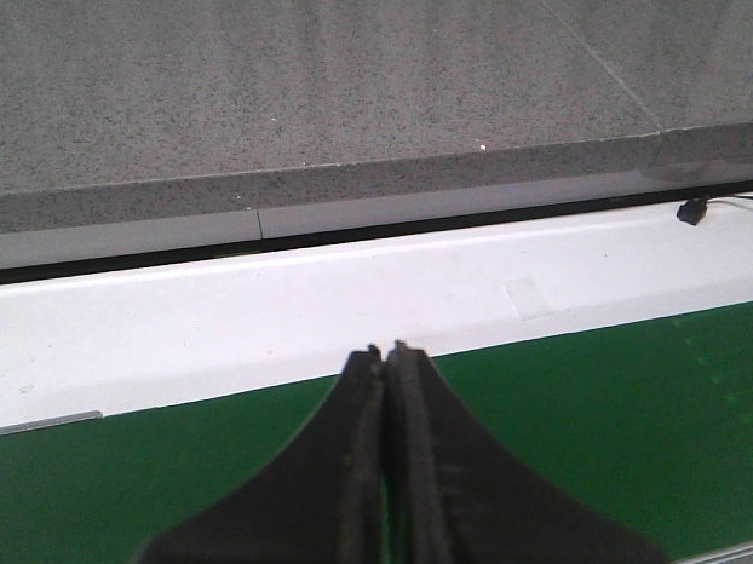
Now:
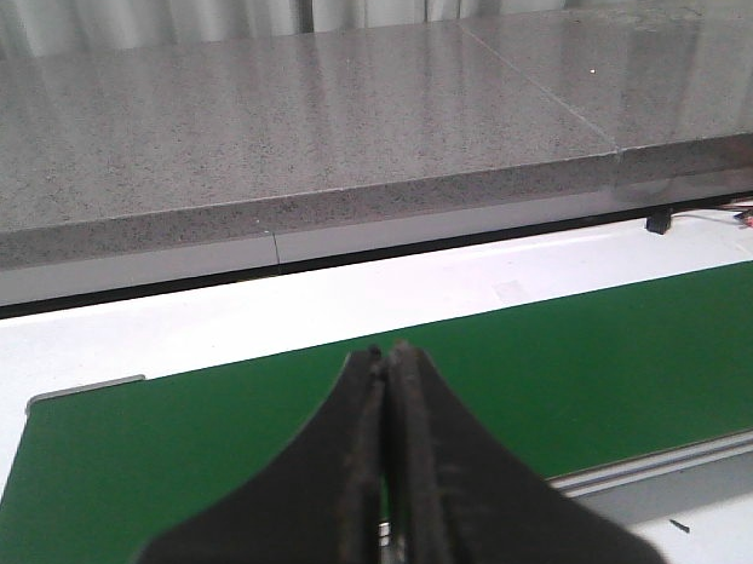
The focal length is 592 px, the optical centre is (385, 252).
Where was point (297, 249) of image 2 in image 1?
[283, 225]
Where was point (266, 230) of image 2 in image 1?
[248, 207]
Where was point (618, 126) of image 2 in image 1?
[661, 95]
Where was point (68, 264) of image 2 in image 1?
[15, 235]
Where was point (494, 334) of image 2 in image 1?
[511, 376]
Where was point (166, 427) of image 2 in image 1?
[123, 487]
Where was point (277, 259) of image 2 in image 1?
[260, 234]
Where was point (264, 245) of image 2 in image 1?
[245, 219]
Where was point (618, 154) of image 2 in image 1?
[660, 135]
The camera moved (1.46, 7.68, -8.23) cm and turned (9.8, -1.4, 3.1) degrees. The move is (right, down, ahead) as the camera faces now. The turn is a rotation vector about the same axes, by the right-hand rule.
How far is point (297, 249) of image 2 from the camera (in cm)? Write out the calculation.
Same point in image 1: (283, 225)
Lens distortion: small
With the camera's turn undone = (283, 225) rotated by (-9.8, 1.4, -3.1) degrees = (299, 332)
Parallax in y = 332 − 249 = 83 px
Pixels from centre = 332 − 252 = 80 px
Depth = (focal length × move down − pixels from centre × move ahead) / parallax = (592 × 7.68 − 80 × (-8.23)) / 83 = (4546.56 − (-658.4)) / 83 = 5204.96 / 83 = 62.7 cm
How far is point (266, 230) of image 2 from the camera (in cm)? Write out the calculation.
Same point in image 1: (248, 207)
Lens distortion: small
With the camera's turn undone = (248, 207) rotated by (-9.8, 1.4, -3.1) degrees = (263, 316)
Parallax in y = 316 − 230 = 86 px
Pixels from centre = 316 − 252 = 64 px
Depth = (focal length × move down − pixels from centre × move ahead) / parallax = (592 × 7.68 − 64 × (-8.23)) / 86 = (4546.56 − (-526.72)) / 86 = 5073.28 / 86 = 59.0 cm
